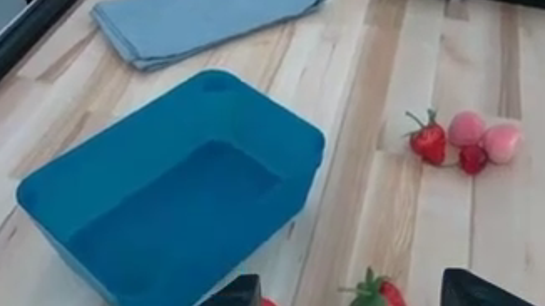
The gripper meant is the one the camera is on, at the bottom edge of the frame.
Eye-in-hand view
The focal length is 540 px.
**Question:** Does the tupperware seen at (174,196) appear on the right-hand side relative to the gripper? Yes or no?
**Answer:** no

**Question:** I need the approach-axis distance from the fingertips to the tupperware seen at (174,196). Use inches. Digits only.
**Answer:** 12.4

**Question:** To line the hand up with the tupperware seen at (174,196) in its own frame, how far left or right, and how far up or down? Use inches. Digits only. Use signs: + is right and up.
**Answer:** (-4.4, -3.5)

